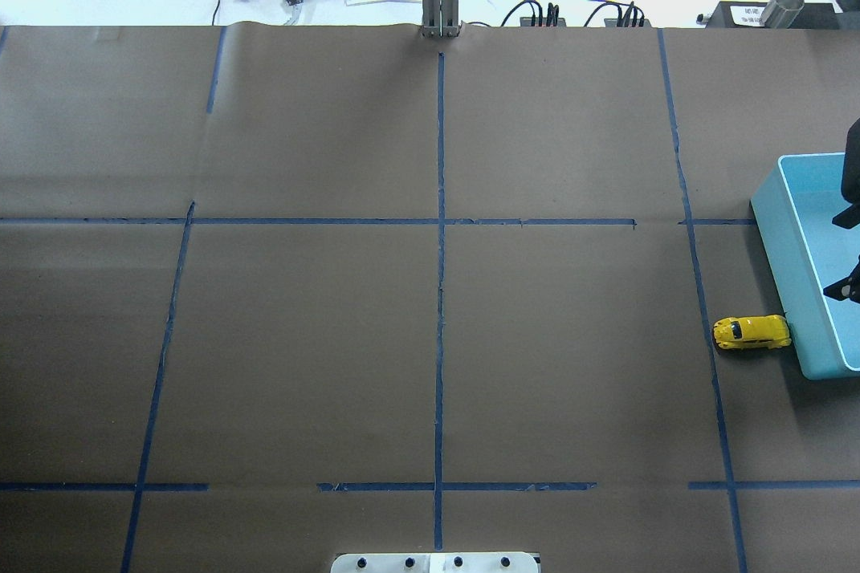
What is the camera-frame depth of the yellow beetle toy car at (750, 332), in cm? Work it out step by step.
Opposite edges: (713, 334), (788, 330)
Physical size ≈ 10.5 cm
Size in the image = √((788 - 713)² + (334 - 330)²) = 75 px
Focal length ≈ 560 px
Depth = focal length × physical size / size in the image = 560 × 10.5 / 75 = 78.4 cm
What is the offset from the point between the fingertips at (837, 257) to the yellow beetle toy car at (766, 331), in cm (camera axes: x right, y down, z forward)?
2.3, 9.5, 18.1
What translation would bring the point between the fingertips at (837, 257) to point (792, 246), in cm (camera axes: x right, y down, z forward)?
6.5, -2.6, 19.0
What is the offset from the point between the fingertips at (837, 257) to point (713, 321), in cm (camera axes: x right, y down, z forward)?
-3.4, 8.4, 22.0
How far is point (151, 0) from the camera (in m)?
1.196
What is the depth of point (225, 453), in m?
0.767
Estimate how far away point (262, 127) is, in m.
0.958
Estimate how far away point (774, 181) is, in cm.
83.7
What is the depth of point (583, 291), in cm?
85.8
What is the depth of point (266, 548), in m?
0.729
